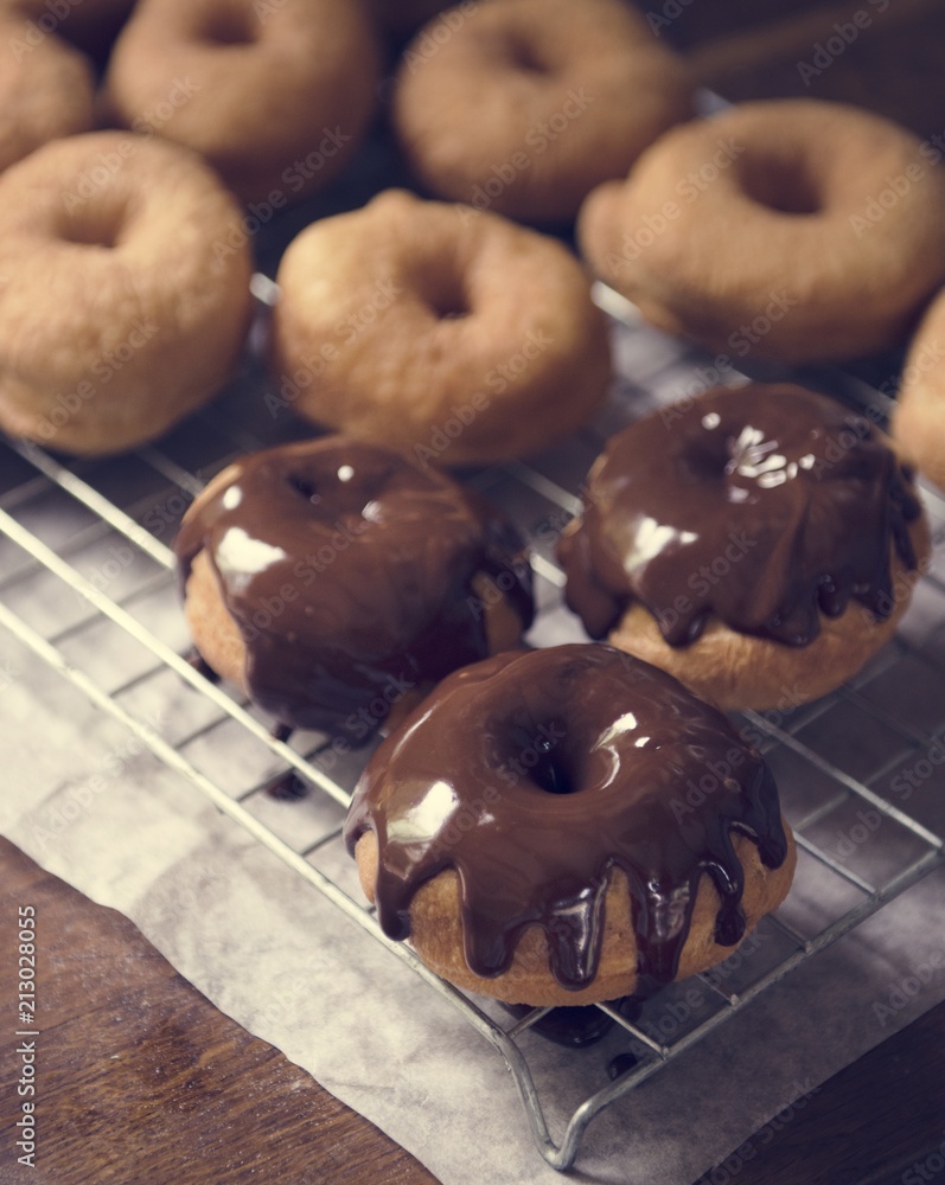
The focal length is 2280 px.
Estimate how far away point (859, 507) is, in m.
0.483
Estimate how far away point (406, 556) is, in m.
0.476
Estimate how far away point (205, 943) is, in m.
0.466
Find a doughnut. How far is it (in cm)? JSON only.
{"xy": [569, 828], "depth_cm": 41.7}
